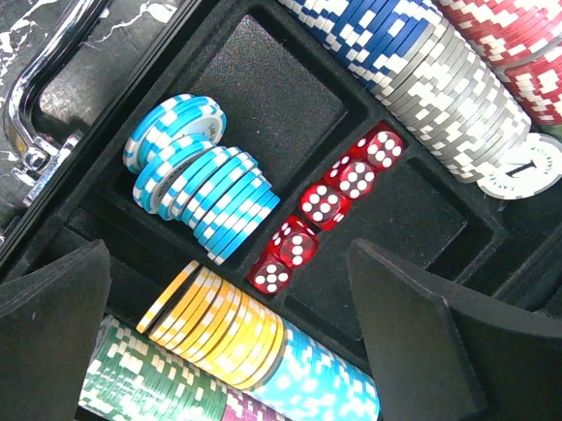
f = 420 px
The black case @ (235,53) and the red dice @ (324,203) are 8 centimetres apart.
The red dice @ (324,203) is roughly 2 centimetres across.
